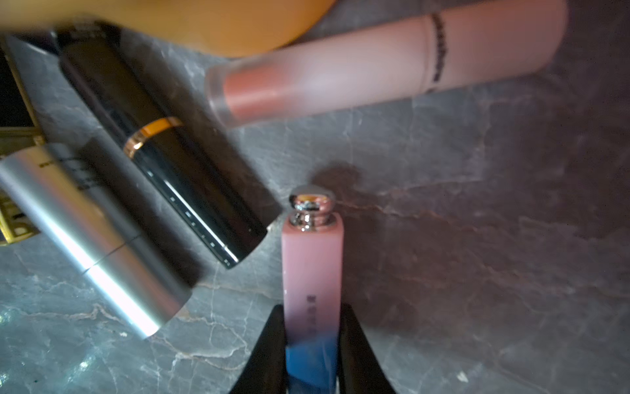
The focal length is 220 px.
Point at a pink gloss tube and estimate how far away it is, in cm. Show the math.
Position in the image: (313, 227)
Opposite edges: (283, 289), (340, 289)
Apparent span = 340 - 283 = 57 px
Actual span ≈ 1.9 cm
Depth = focal length × actual span / apparent span = 220 × 1.9 / 57 = 7.3 cm
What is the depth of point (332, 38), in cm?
6.3
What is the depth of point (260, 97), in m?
0.066
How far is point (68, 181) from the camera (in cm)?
7.9
